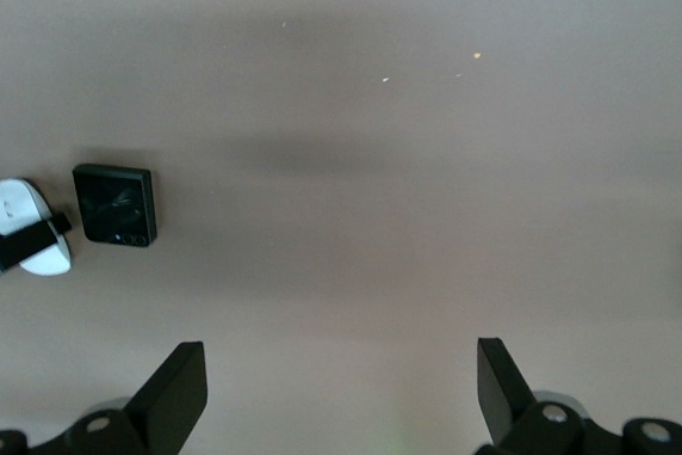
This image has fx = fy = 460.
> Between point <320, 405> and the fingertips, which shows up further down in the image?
point <320, 405>
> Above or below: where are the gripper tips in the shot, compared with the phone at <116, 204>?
below
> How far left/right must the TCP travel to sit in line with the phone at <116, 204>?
left by 9.6 inches
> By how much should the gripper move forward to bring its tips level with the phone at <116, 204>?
11.9 inches
